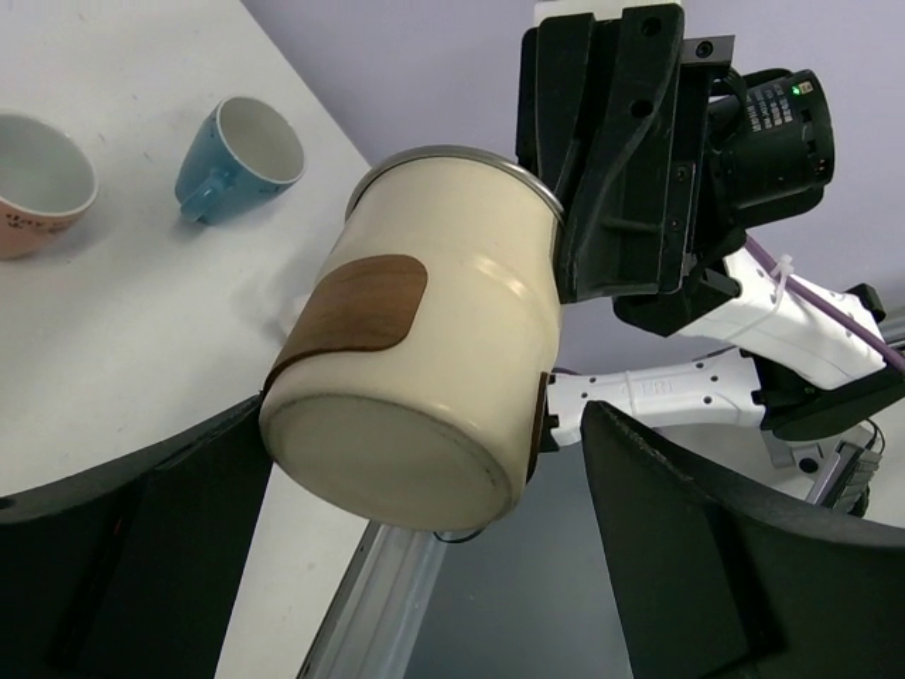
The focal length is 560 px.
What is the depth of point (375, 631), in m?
0.497
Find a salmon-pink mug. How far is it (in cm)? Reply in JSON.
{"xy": [48, 180], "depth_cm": 35.6}
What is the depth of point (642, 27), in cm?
19.0
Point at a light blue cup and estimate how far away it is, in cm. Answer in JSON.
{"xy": [252, 133], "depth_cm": 47.5}
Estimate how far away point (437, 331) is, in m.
0.116
